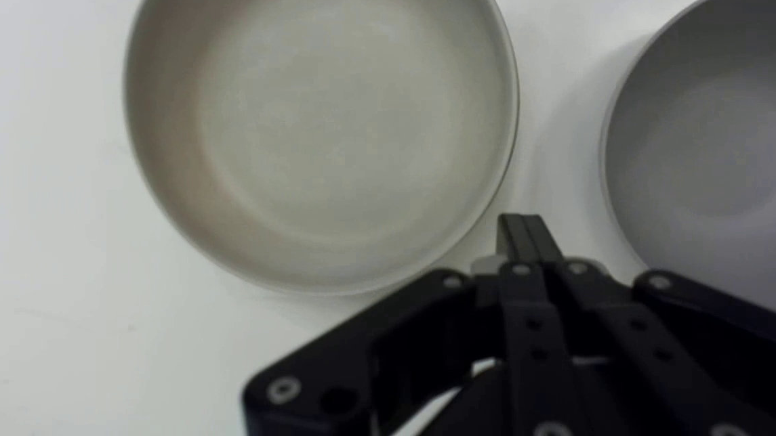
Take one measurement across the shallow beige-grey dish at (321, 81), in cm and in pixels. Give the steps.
Real span ≈ 21.4 cm
Edges: (127, 121), (516, 121)
Span in pixels = 516 - 127 = 389 px
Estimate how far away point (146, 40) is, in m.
0.272
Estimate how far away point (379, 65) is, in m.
0.310
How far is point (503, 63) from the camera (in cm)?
27.0
